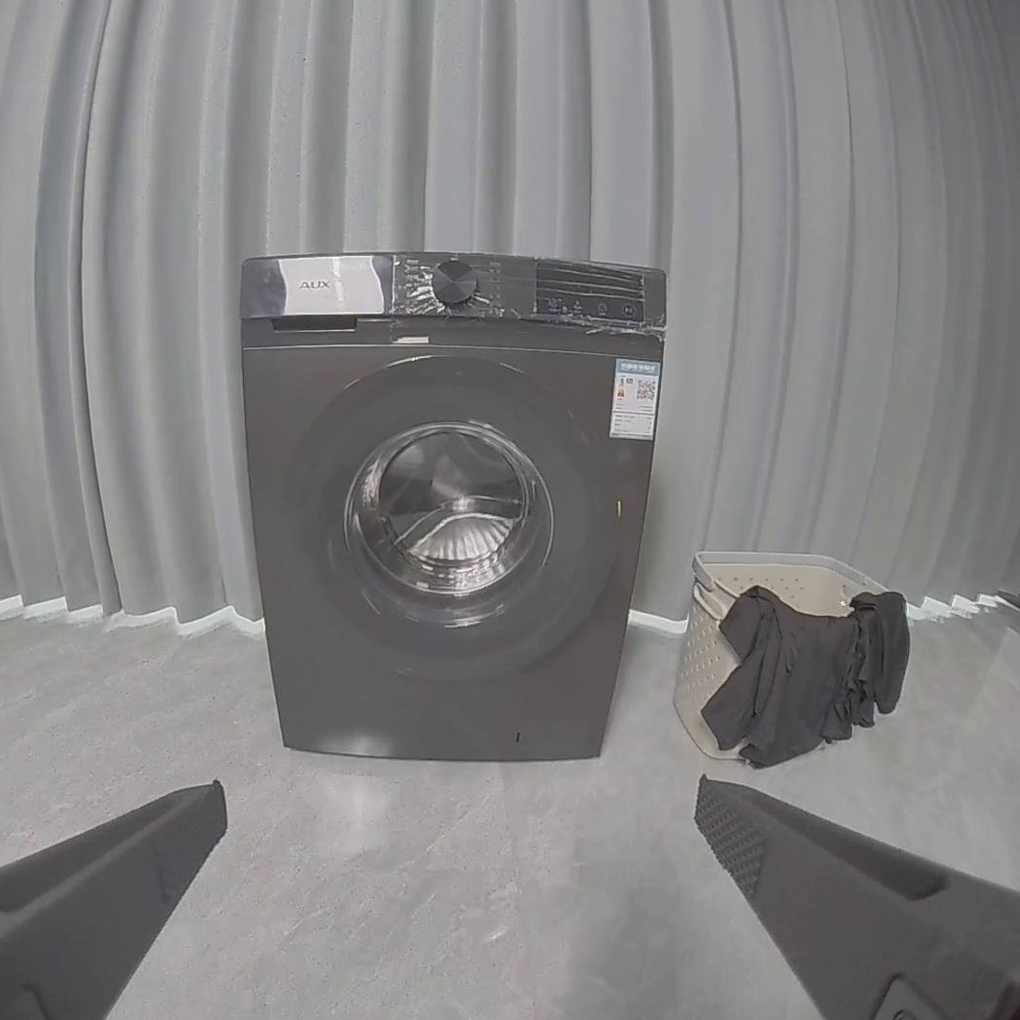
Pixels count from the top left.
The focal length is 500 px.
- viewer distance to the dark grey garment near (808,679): 74.5 centimetres
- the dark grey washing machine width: 59.5 centimetres
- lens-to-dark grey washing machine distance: 68.9 centimetres
